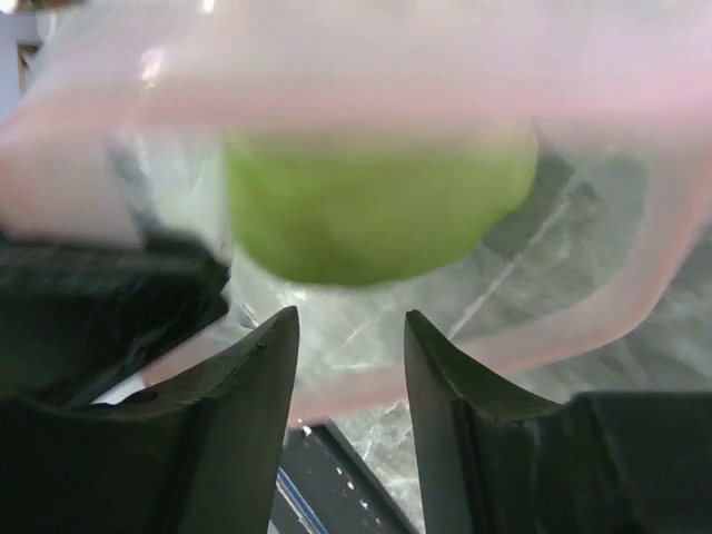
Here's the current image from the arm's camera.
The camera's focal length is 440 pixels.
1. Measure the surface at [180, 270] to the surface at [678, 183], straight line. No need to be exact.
14 centimetres.
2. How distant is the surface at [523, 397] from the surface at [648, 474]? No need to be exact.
5 centimetres.
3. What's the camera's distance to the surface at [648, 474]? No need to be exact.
3 centimetres.
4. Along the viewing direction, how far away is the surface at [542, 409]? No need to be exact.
7 centimetres.
